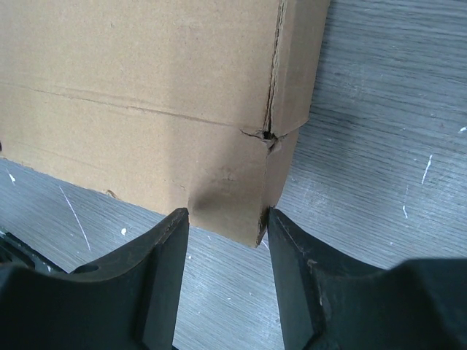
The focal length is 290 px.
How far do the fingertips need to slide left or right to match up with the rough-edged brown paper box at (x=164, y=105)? Left: 0.030 meters.
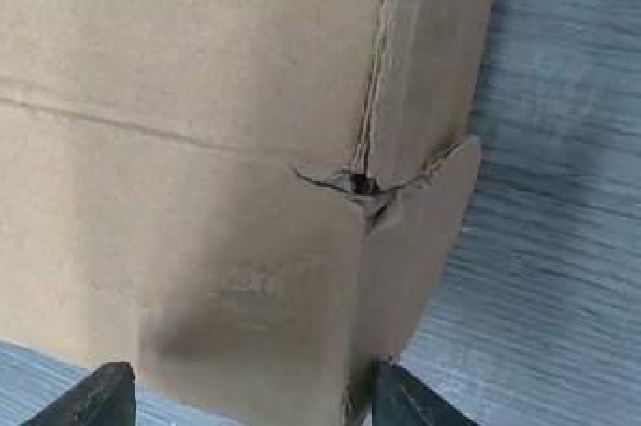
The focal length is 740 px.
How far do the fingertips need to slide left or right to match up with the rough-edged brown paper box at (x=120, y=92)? Left: 0.022 meters.
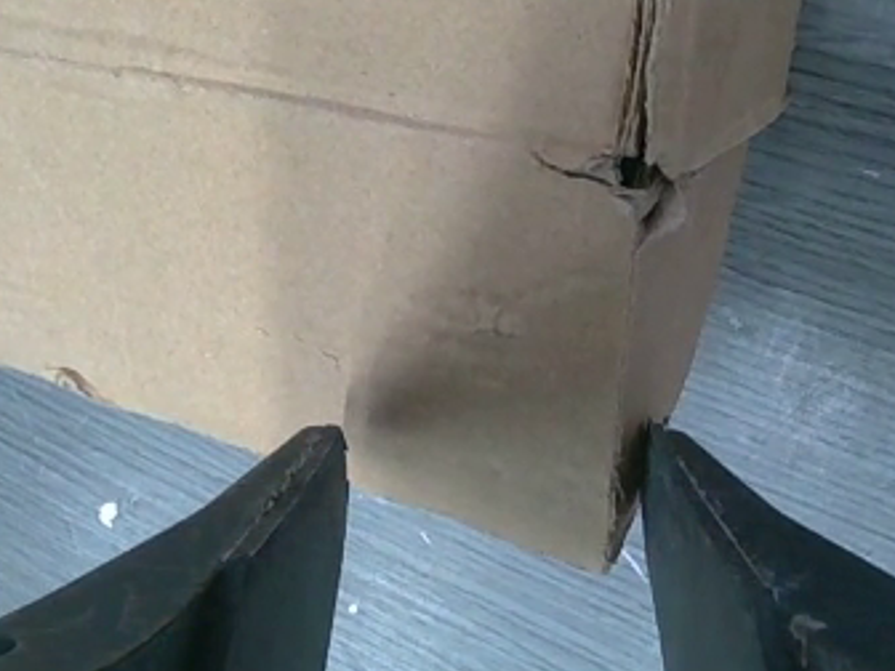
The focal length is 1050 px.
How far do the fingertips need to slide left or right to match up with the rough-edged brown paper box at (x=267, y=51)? Left: 0.028 meters.
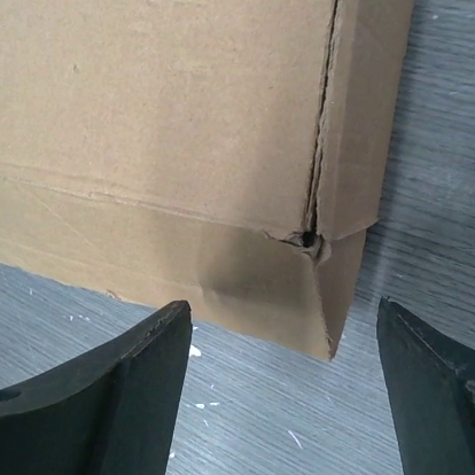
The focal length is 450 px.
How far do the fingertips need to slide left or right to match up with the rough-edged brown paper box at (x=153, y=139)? Left: 0.038 meters.
